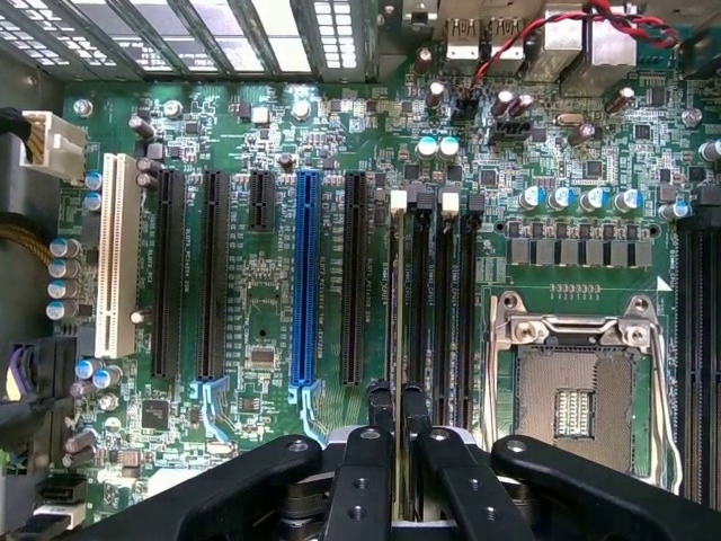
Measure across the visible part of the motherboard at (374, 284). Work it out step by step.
Real size ≈ 27.2 cm
Endpoints: (53, 301), (676, 269)
Size in the image = √((676 − 53)² + (301 − 269)²) = 624 px
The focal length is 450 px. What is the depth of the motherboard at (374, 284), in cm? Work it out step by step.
Distance from the camera = focal length × real size ÷ size in the image = 450 × 27.2 ÷ 624 = 19.6 cm
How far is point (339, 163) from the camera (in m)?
0.195
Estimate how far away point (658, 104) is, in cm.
19.0
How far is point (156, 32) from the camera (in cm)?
16.3
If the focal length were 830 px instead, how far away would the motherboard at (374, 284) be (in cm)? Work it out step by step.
Distance from the camera = focal length × real size ÷ size in the image = 830 × 27.2 ÷ 624 = 36.2 cm
